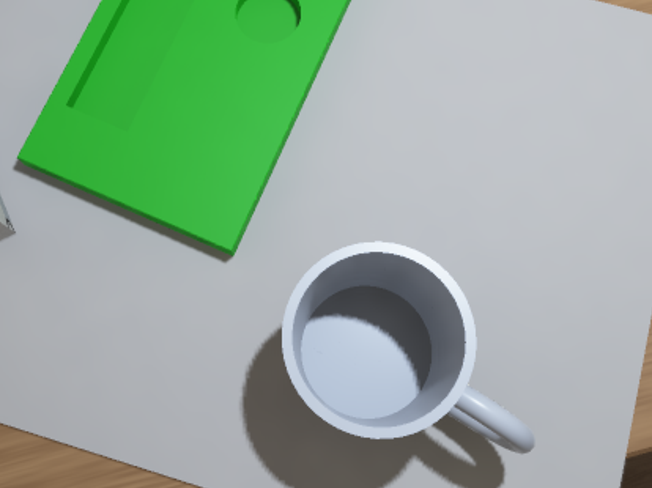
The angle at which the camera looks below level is 79°.
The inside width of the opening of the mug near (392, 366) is 6.5 cm.
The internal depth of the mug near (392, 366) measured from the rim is 6.5 cm.
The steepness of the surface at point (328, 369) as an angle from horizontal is 0°.
